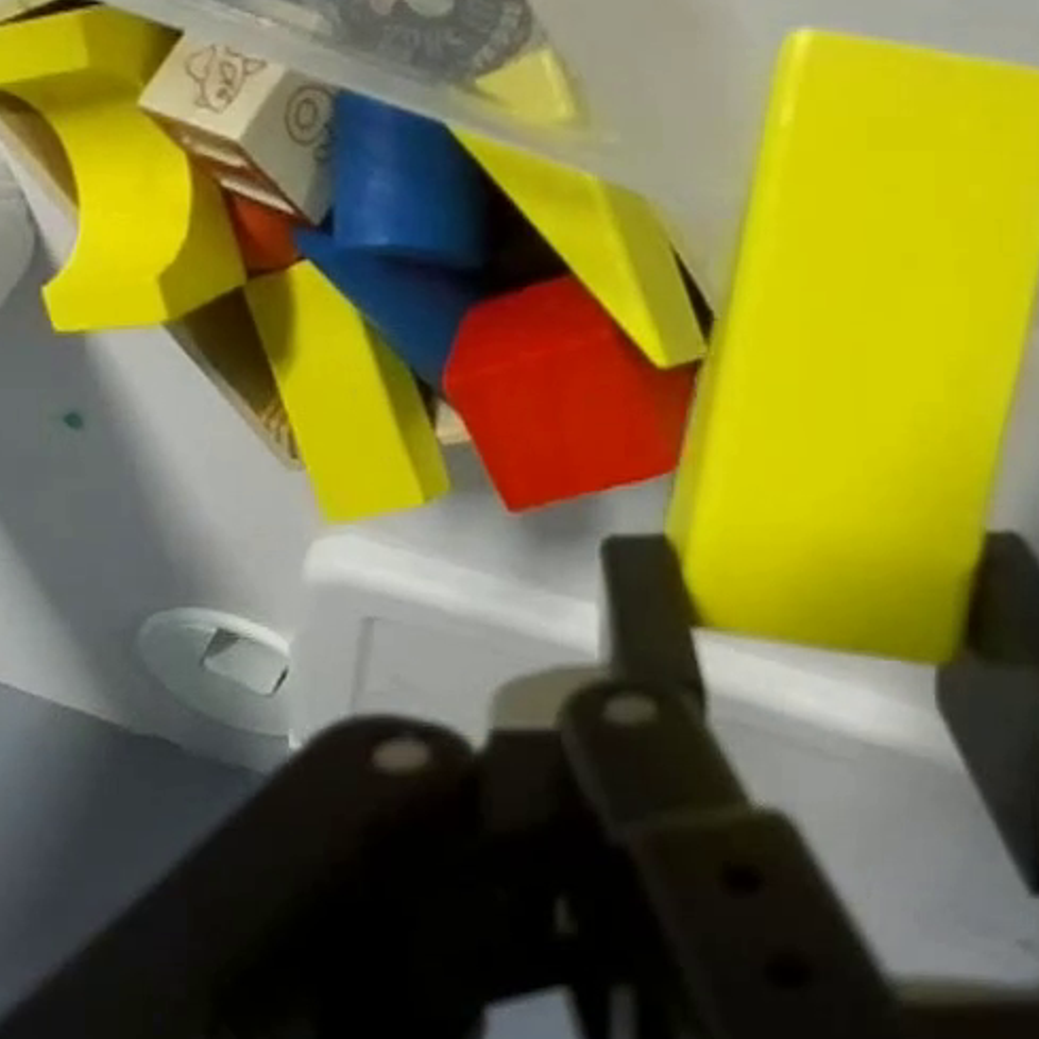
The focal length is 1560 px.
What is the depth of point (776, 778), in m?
0.53
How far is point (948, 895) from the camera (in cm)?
55.4
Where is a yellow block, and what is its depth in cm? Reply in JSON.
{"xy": [887, 334], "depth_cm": 15.9}
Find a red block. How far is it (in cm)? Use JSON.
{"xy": [570, 394], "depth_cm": 30.4}
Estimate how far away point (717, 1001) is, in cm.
8.6
